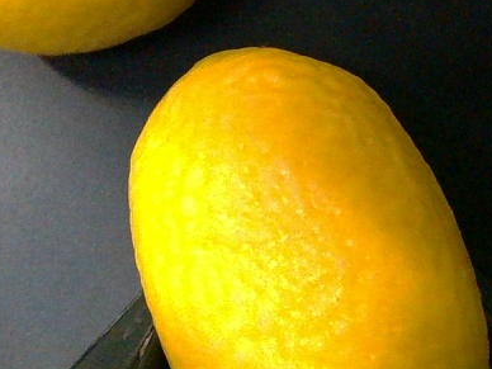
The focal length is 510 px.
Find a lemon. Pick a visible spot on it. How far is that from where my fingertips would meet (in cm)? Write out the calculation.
Where the fingertips would meet: at (314, 276), depth ≈ 10.0 cm
Lemon: at (312, 291), depth ≈ 6.2 cm
Ahead = object depth - fingertip depth = 6.2 - 10.0 = -3.8 cm
Right of the fingertips ≈ -0.3 cm
Down from the fingertips ≈ -0.7 cm
Distance = √(ahead² + right² + down²) = √((-3.8)² + (-0.3)² + (-0.7)²) = 3.9 cm
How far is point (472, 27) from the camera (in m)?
0.14
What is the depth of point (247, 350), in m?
0.06
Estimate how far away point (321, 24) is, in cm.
13.7
